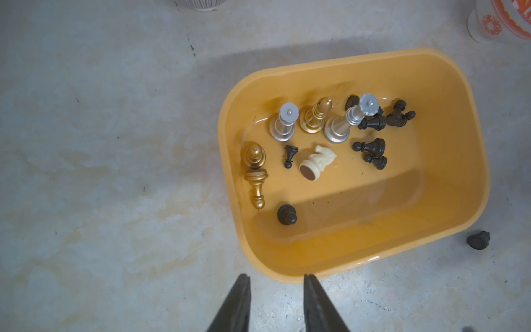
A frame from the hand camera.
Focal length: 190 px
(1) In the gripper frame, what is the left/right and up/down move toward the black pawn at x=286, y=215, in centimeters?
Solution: The gripper should go 1.6 centimeters right and 3.2 centimeters down.
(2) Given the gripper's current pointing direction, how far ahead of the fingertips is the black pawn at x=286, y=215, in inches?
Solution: Looks like 3.4 inches.
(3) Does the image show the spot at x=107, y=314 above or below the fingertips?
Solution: The spot at x=107, y=314 appears below the fingertips in the image.
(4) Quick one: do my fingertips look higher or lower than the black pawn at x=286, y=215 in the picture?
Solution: In the picture, the fingertips appear lower than the black pawn at x=286, y=215.
